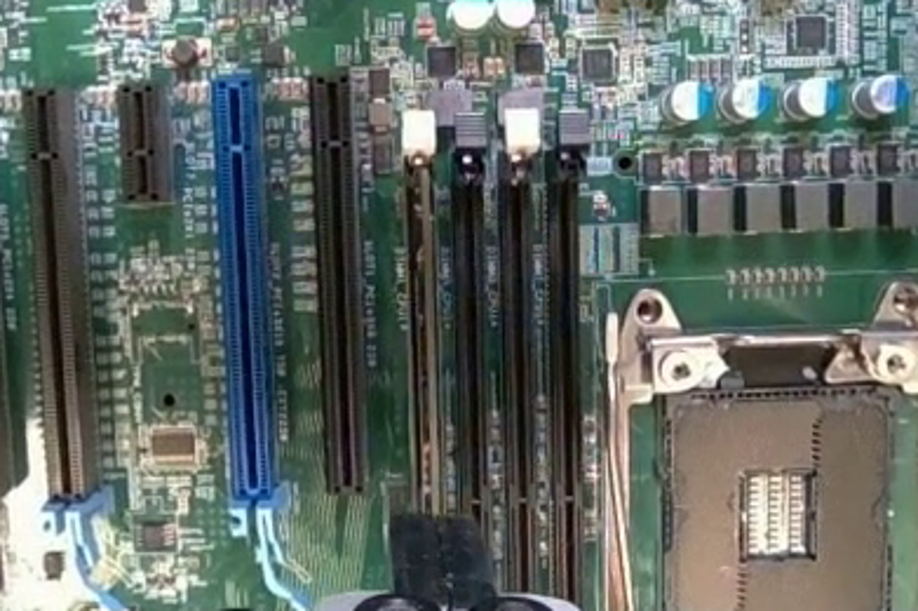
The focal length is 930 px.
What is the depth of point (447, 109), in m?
0.20
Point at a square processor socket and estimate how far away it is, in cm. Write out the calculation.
Position in the image: (775, 553)
Edges: (670, 515), (886, 515)
Size in pixels = 886 - 670 = 216 px
Physical size: about 4.8 cm
Distance = focal length * physical size / size in pixels = 930 * 4.8 / 216 = 20.7 cm
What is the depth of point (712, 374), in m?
0.20
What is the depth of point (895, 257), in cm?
20.0
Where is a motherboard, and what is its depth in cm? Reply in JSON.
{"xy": [238, 224], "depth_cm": 19.7}
